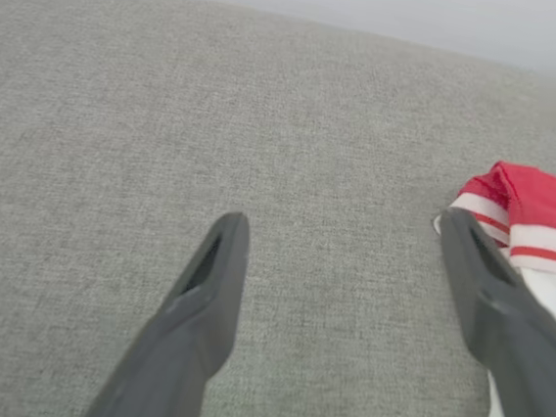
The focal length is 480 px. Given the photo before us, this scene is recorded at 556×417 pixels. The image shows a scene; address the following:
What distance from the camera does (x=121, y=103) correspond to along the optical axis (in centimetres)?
25.1

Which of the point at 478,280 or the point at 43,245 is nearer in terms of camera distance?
the point at 478,280

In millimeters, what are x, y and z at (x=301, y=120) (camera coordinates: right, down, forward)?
(13, -47, 254)

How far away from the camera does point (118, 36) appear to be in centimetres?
29.8

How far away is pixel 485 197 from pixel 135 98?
0.585 feet

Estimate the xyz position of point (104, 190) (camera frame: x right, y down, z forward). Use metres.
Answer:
(-0.071, -0.009, 0.213)

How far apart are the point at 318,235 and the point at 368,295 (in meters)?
0.033

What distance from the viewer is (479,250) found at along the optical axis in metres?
0.088

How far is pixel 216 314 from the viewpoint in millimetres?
85

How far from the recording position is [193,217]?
0.206 m

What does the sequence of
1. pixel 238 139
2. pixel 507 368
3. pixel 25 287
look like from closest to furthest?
1. pixel 507 368
2. pixel 25 287
3. pixel 238 139

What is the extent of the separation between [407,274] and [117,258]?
0.111 metres

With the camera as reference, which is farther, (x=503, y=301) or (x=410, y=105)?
(x=410, y=105)

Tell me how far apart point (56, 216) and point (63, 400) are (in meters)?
0.072

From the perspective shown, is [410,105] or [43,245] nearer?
[43,245]

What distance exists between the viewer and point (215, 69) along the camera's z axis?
282 millimetres

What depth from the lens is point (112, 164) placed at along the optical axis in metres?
0.222

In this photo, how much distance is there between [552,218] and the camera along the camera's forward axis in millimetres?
175

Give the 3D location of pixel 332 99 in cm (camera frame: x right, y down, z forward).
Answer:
(3.1, -6.3, 27.2)

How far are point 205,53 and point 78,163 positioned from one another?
0.370 feet

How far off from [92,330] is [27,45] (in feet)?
0.620

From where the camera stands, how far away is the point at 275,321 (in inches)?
7.08

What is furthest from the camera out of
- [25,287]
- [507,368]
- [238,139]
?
[238,139]
